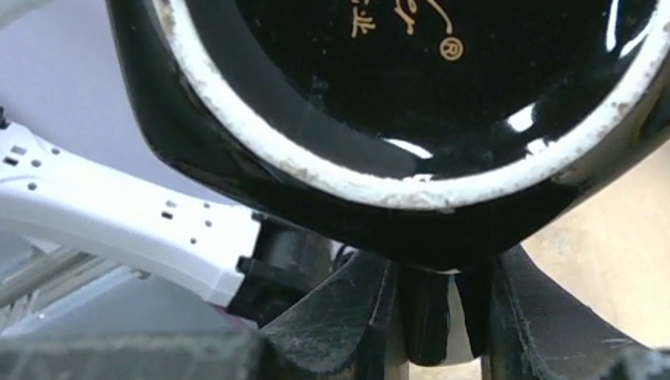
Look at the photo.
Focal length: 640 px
> Work out whether the spot at pixel (620, 97) or the spot at pixel (535, 285) is the more distant one.
spot at pixel (535, 285)
> Distance from camera: which is greater, the spot at pixel (572, 144) or the spot at pixel (53, 44)?
spot at pixel (53, 44)
> Please compare the spot at pixel (285, 9) and the spot at pixel (657, 251) and say which is nearer to the camera.
spot at pixel (285, 9)
> At what distance from the camera does the spot at pixel (667, 333) appear (metres)? Number only.
0.432
> Estimate the real-world distance between the spot at pixel (667, 333) and the spot at pixel (285, 9). [metres] Number only.
0.445
